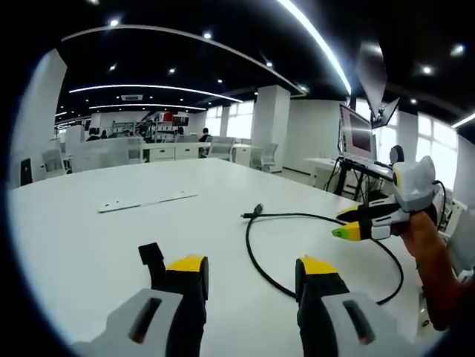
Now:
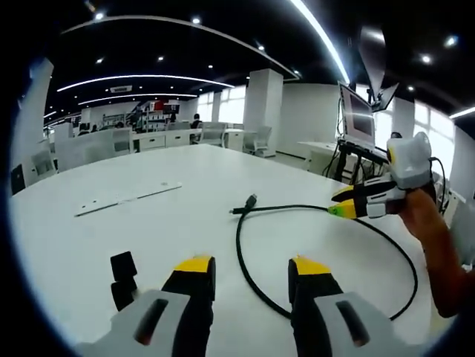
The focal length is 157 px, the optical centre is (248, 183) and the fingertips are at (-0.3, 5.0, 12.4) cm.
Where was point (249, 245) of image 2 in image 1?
[258, 244]
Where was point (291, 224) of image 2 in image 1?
[293, 228]
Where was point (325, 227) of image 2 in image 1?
[323, 231]
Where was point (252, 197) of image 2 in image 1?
[259, 205]
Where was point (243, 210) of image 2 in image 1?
[251, 215]
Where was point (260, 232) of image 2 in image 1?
[266, 233]
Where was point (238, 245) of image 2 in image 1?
[248, 244]
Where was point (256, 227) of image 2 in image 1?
[264, 230]
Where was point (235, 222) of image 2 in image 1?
[245, 225]
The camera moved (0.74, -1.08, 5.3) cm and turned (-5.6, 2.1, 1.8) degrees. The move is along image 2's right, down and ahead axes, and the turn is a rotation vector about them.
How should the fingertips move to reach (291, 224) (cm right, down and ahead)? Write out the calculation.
Same point in image 1: (293, 228)
Lens distortion: too large to triangulate
Estimated depth ≈ 25.6 cm
Right of the camera ≈ 7.3 cm
Down from the camera ≈ 7.0 cm
Offset = (right, down, depth) − fingertips = (7.3, 7.0, 25.6) − (-0.3, 5.0, 12.4) = (7.6, 2.0, 13.2) cm
Between the fingers? no
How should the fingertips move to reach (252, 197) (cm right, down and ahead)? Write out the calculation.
Same point in image 1: (259, 205)
Lens distortion: small
With the camera's turn undone = (259, 205) rotated by (5.6, -2.1, -1.8) degrees = (254, 189)
Parallax in y = 189 − 197 = -8 px, too small to triangulate
Estimated depth ≈ 30.6 cm
Right of the camera = (x − centre x) × depth ÷ focal length = (252 − 248) × 30.6 ÷ 157 = 0.8 cm
Down from the camera = (y − centre y) × depth ÷ focal length = (197 − 183) × 30.6 ÷ 157 = 2.7 cm
Offset = (right, down, depth) − fingertips = (0.8, 2.7, 30.6) − (-0.3, 5.0, 12.4) = (1.1, -2.3, 18.2) cm
Between the fingers? no
